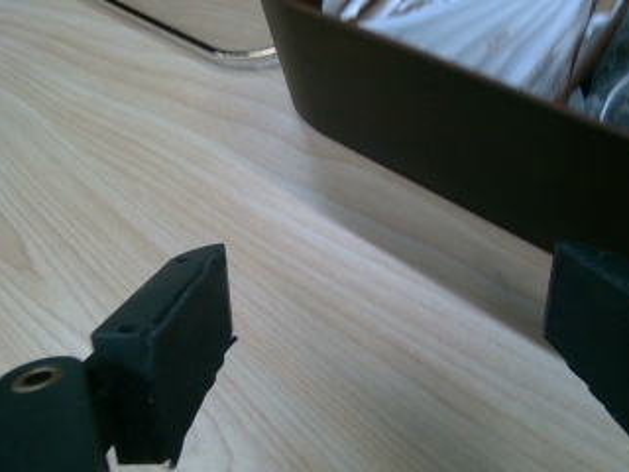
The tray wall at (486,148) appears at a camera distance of 12 centimeters.
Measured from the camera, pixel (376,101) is 14 centimeters away.
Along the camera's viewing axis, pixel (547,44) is 13 centimeters out.
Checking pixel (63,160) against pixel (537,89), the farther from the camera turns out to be pixel (63,160).
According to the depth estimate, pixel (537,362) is 13 centimeters from the camera.
